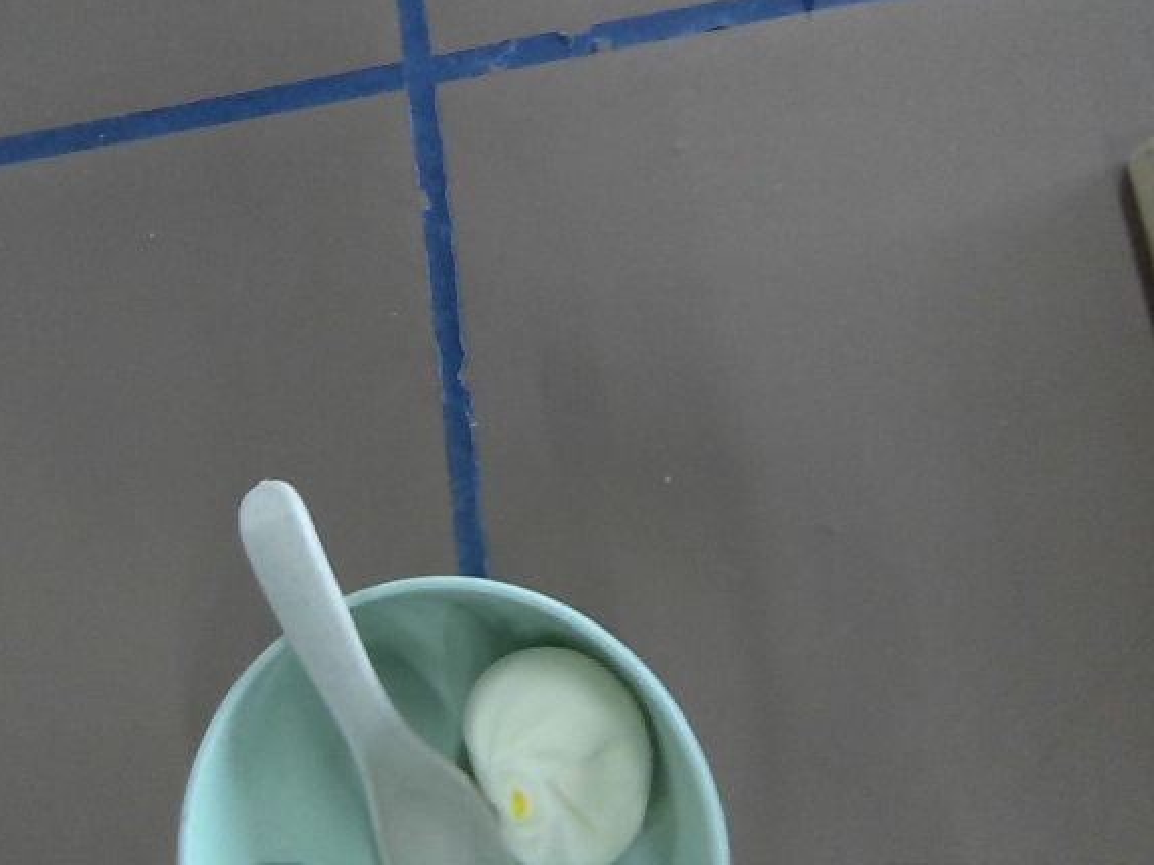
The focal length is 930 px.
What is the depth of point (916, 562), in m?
0.277
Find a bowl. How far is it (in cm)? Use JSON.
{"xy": [223, 769], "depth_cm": 24.8}
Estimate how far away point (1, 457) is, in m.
0.322
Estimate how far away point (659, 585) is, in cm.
28.6
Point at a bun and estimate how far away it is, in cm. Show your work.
Location: (558, 756)
Opposite edges: (467, 755), (653, 755)
Apparent size = 653 - 467 = 186 px
Actual size: about 5.0 cm
Depth = focal length * actual size / apparent size = 930 * 5.0 / 186 = 25.0 cm
